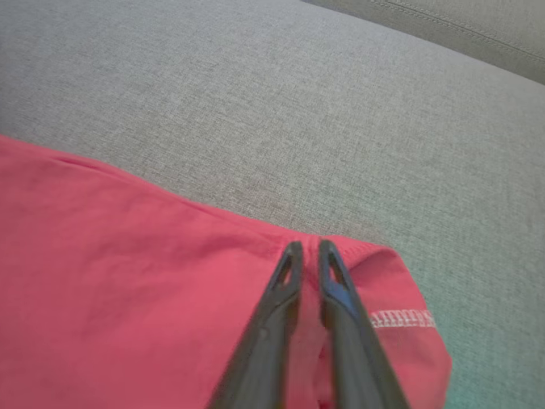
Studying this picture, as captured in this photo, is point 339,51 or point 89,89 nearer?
point 89,89

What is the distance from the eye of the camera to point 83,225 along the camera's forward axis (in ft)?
0.41

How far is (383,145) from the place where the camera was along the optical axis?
0.531 ft

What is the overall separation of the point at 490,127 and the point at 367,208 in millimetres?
121

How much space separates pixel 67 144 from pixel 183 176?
0.213 ft

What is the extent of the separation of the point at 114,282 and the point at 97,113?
101mm

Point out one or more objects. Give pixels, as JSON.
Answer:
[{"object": "red fabric", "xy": [85, 256]}]

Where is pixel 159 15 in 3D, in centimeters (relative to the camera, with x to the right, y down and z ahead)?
(-8.4, -14.1, 22.8)

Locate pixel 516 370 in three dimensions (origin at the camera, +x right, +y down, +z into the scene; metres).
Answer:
(0.106, 0.072, 0.102)

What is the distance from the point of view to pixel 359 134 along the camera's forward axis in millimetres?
166

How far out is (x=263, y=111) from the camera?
17.2 centimetres

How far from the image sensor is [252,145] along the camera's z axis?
0.16 meters

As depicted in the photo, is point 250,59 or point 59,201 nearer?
point 59,201

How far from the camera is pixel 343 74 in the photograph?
197mm

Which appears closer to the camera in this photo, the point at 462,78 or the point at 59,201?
the point at 59,201

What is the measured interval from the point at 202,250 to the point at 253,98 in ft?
0.34

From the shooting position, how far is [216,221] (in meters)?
0.13

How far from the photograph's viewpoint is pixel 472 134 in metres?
0.17
